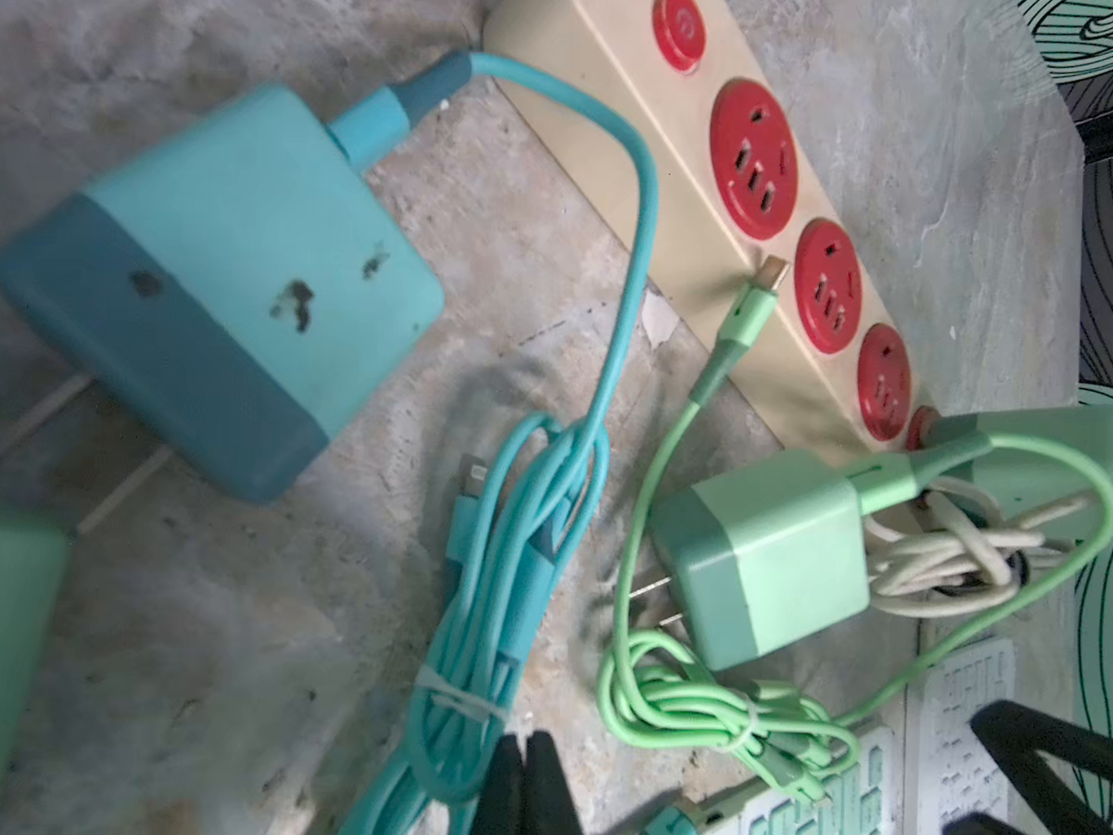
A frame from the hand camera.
From where the picture was taken, the teal charger near (228, 280) is about 0.070 m away.
Measured along its longest side, the teal charger near (228, 280) is about 0.064 m.
The distance from the power strip near (636, 35) to the teal charger near (228, 280) is 0.099 m.
